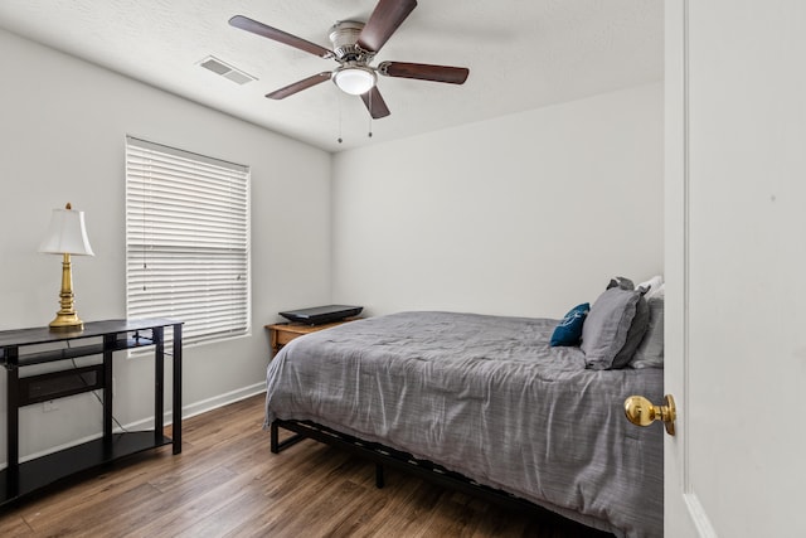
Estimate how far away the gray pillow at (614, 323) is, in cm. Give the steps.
Edges: (613, 287), (613, 369)
True size ≈ 36.2 cm
Size in pixels = 369 − 287 = 82 px
Focal length ≈ 380 px
Depth = focal length × true size / size in pixels = 380 × 36.2 / 82 = 167.8 cm
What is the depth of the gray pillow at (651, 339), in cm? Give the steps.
Edges: (649, 298), (648, 368)
True size ≈ 30.6 cm
Size in pixels = √((649 − 648)² + (368 − 298)²) = 70 px
Depth = focal length × true size / size in pixels = 380 × 30.6 / 70 = 166.1 cm
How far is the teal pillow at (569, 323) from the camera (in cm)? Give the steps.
Edges: (589, 303), (550, 345)
True size ≈ 32.2 cm
Size in pixels = √((589 − 550)² + (345 − 303)²) = 57 px
Depth = focal length × true size / size in pixels = 380 × 32.2 / 57 = 214.7 cm
